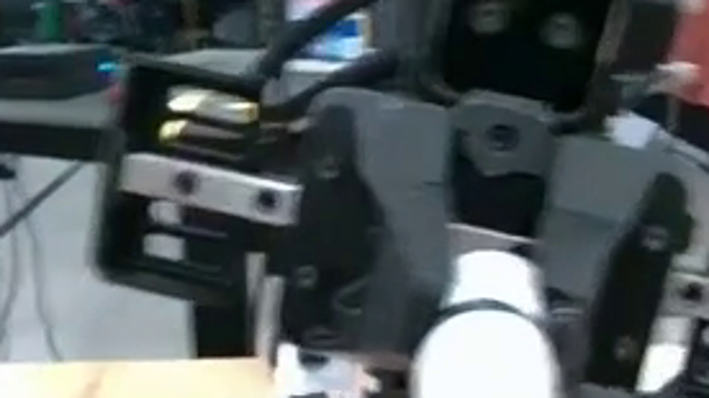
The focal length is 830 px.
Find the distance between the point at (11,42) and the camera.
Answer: around 99 cm
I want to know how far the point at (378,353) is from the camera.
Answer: around 13 cm
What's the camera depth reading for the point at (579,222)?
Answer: around 17 cm
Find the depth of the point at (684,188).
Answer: around 18 cm
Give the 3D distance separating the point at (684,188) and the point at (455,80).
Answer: around 6 cm
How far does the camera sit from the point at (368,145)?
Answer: around 17 cm
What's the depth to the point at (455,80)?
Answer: around 21 cm
